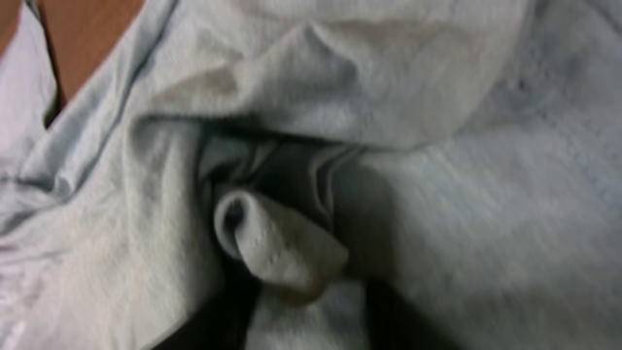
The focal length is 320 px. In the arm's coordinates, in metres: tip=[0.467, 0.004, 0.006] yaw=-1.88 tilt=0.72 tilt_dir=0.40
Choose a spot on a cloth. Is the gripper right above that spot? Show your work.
Cloth: at (234, 91)
Spot straight below the gripper: (307, 289)
Offset right in the picture ~ -0.018 m
Offset up in the picture ~ 0.060 m
Picture right, in the arm's axes = (cos(yaw), sin(yaw)) = (cos(-1.88), sin(-1.88)) = (-0.304, -0.953)
Picture up, in the arm's axes = (-sin(yaw), cos(yaw)) = (0.953, -0.304)
Move = offset right * picture right + offset up * picture up = -0.018 * (-0.304, -0.953) + 0.060 * (0.953, -0.304) = (0.063, -0.001) m
Target = tip + move = (0.467, 0.004) + (0.063, -0.001) = (0.530, 0.003) m
Length of the move = sqrt(0.063**2 + (-0.001)**2) = 0.063 m
Lined up (within 0.02 m)? 0.063 >= 0.02, so no
